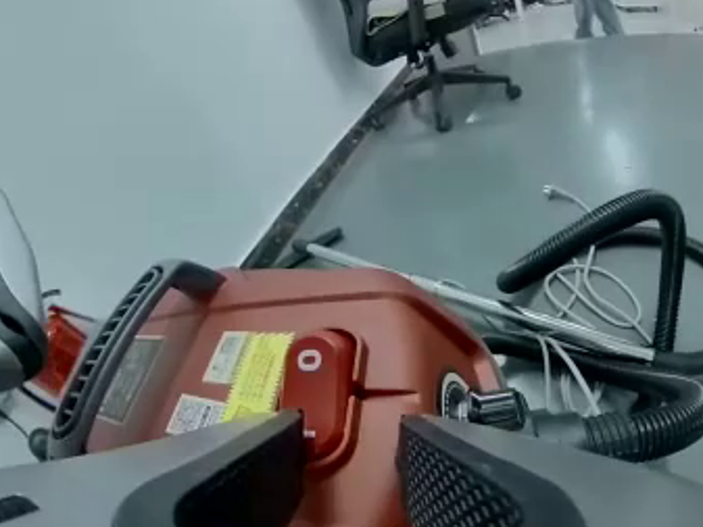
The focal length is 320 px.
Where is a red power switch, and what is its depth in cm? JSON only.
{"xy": [318, 369], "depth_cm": 12.4}
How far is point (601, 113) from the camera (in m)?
0.897
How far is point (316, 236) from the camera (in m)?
0.996
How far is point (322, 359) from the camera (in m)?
0.126
